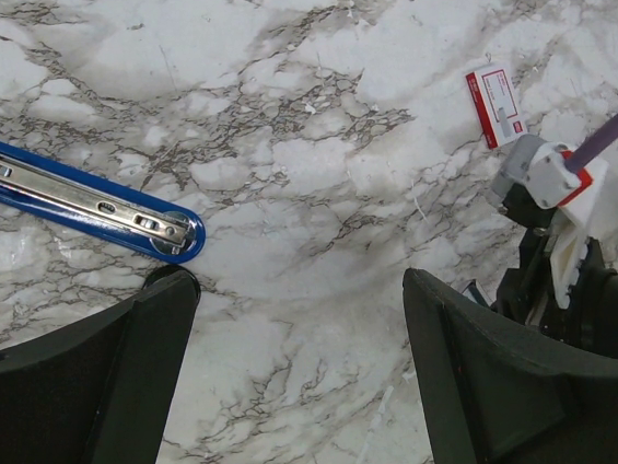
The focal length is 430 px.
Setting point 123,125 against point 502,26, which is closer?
point 123,125

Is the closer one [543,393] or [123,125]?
[543,393]

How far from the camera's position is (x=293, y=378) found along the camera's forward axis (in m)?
0.310

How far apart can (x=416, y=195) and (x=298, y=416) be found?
193mm

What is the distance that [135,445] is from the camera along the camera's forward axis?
102mm

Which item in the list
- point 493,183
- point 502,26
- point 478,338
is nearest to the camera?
point 478,338

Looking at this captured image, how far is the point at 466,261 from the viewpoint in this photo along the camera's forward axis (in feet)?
1.199

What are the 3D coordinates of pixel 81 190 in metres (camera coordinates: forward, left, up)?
(0.243, 0.128, 0.023)

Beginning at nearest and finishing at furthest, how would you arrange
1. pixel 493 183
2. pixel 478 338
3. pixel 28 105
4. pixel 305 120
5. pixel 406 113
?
1. pixel 478 338
2. pixel 493 183
3. pixel 28 105
4. pixel 305 120
5. pixel 406 113

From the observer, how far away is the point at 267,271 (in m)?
0.305

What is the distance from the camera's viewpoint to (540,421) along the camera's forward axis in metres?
0.060

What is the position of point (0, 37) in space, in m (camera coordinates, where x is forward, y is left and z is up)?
(0.252, 0.181, 0.114)

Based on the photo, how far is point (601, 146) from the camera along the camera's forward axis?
6.29 inches

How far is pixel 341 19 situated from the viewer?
32.9cm

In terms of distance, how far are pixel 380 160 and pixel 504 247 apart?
0.477 feet

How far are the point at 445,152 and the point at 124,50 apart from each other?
25.5 cm

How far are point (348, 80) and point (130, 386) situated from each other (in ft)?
0.937

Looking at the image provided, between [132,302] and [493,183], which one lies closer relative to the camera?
[132,302]

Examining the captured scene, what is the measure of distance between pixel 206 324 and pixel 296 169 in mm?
126

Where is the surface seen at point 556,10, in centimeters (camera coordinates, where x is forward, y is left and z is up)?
(41.1, -24.5, 21.9)

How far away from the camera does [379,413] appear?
33.3 centimetres

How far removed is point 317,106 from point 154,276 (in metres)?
0.167

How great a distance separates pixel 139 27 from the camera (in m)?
0.278
